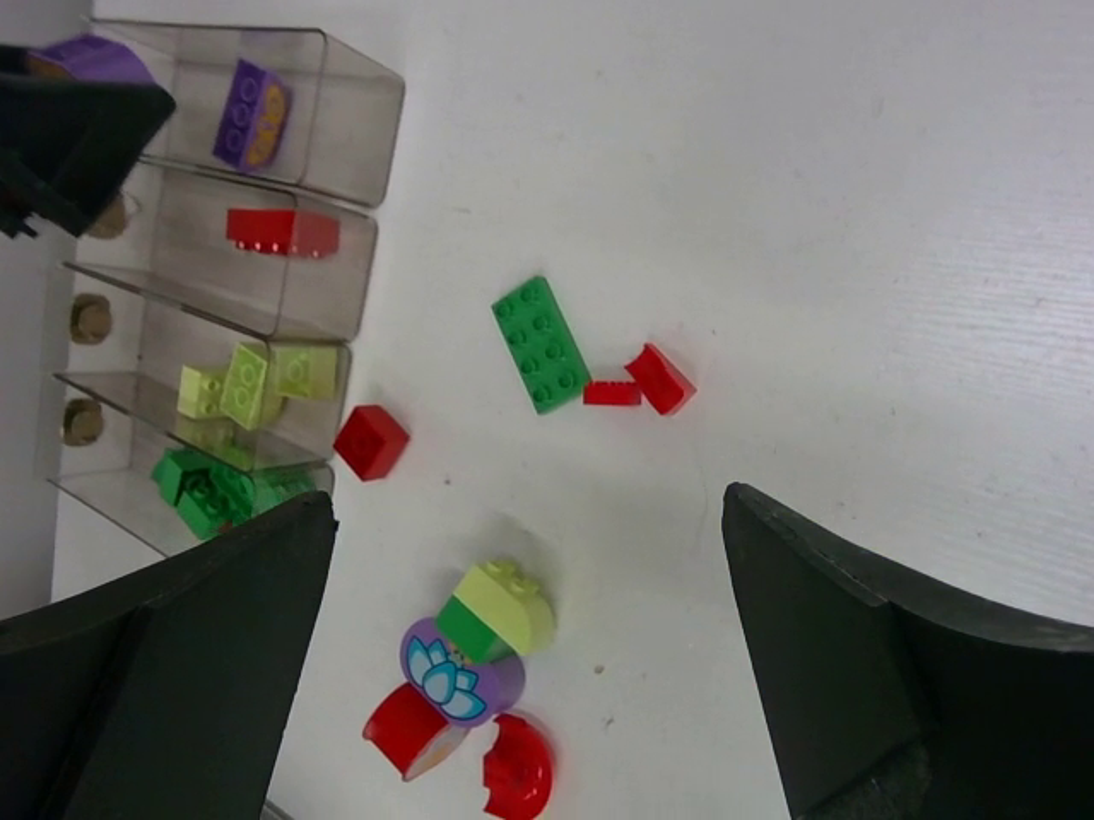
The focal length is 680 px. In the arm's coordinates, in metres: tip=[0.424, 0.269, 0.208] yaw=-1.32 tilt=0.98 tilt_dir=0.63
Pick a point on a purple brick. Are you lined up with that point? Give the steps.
Purple brick: at (257, 110)
Where the gripper would land, going straight down: (733, 459)
Gap right in the picture ≈ -0.276 m
Gap up in the picture ≈ 0.211 m
Picture right, in the arm's axes = (cos(yaw), sin(yaw)) = (cos(-1.32), sin(-1.32)) = (0.248, -0.969)
Picture up, in the arm's axes = (-sin(yaw), cos(yaw)) = (0.969, 0.248)
Move = gap right · picture right + gap up · picture up = -0.276 · (0.248, -0.969) + 0.211 · (0.969, 0.248) = (0.136, 0.320) m
Target = tip + move = (0.424, 0.269) + (0.136, 0.320) = (0.560, 0.589) m
Distance to move = √(0.136² + 0.320²) = 0.348 m
Lined up (within 0.02 m)? 0.348 ≥ 0.02, so no
